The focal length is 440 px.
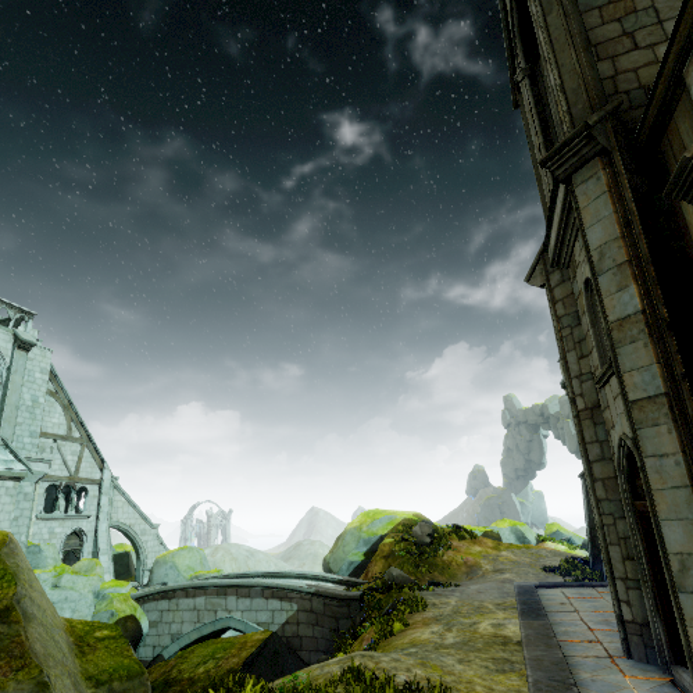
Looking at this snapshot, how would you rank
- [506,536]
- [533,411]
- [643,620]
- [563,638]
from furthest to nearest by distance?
[533,411], [506,536], [563,638], [643,620]

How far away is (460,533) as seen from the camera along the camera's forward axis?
78.4 feet

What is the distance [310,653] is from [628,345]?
55.7 ft

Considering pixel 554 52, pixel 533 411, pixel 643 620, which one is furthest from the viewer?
pixel 533 411

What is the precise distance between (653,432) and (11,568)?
390 inches

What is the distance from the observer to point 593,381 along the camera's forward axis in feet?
31.5

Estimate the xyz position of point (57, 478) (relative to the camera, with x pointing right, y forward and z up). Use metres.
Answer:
(-16.56, 24.74, -7.64)

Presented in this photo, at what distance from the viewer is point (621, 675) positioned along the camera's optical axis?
7327 millimetres

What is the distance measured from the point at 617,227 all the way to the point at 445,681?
7.92 m

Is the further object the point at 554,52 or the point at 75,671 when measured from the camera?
the point at 554,52

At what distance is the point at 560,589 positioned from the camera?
1556 cm

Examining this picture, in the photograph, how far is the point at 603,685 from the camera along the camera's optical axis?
6.92 m

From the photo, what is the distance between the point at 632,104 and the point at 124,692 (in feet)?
42.2

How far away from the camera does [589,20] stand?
8.86 m

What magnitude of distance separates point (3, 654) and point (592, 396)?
36.0ft

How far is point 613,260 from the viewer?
6.85 meters

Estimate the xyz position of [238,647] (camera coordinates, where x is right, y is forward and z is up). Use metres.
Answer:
(-2.36, 9.19, -6.61)

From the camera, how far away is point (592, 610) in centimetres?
1206

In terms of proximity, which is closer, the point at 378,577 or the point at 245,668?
the point at 245,668

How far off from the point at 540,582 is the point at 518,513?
6253 cm

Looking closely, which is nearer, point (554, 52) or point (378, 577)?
point (554, 52)

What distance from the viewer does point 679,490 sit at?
5.55m

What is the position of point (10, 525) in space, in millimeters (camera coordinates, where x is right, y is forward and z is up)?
(-14150, 17987, -7597)
